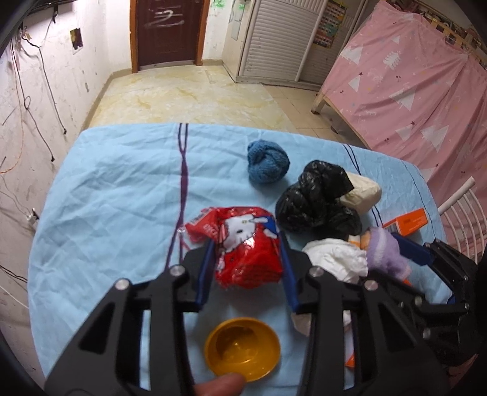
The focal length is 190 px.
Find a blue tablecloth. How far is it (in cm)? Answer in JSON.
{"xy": [115, 195], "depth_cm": 12.4}
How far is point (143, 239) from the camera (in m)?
0.114
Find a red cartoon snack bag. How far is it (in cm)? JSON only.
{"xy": [243, 247], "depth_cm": 10.2}
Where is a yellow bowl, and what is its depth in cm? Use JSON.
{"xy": [241, 350], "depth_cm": 8.8}
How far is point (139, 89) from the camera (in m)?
1.463
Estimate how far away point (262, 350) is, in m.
0.084
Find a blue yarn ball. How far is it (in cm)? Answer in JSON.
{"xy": [268, 161], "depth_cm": 14.5}
